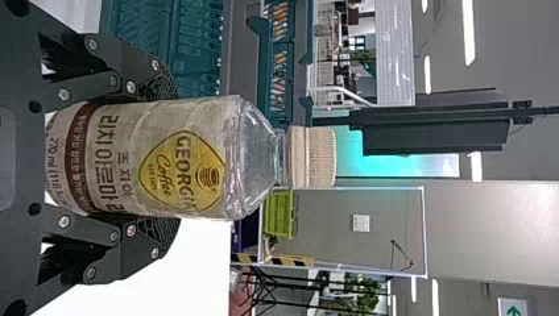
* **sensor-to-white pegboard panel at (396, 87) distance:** 156.5 centimeters
